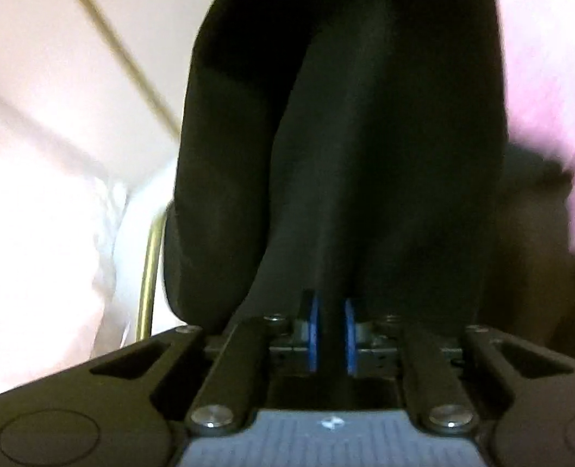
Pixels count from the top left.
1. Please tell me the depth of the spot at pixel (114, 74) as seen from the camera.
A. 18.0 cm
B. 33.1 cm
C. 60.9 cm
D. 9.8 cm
C
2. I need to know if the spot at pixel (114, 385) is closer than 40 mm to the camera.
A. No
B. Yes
A
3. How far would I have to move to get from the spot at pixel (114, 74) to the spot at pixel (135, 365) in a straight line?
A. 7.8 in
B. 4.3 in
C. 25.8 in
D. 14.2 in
C
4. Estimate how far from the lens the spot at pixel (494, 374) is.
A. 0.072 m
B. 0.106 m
A
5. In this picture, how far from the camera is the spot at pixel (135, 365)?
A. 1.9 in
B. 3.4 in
B
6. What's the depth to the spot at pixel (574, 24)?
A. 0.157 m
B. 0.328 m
B
